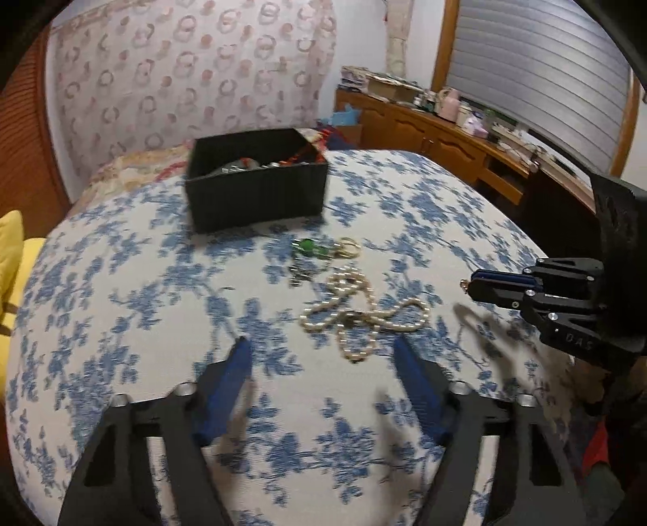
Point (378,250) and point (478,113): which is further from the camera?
Point (478,113).
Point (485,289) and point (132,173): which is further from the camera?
Point (132,173).
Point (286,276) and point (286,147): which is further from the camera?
Point (286,147).
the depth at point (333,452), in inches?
4.2 in.
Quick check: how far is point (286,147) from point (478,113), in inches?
67.3 in.
